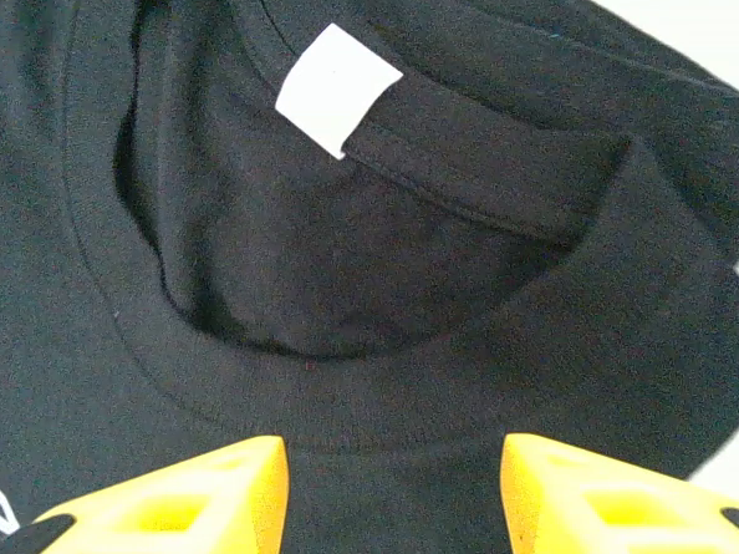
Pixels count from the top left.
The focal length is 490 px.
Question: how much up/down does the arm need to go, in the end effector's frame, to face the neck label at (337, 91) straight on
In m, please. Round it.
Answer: 0.06 up

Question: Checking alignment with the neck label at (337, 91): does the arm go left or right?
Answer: left

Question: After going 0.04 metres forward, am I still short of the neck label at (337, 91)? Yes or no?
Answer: Yes.

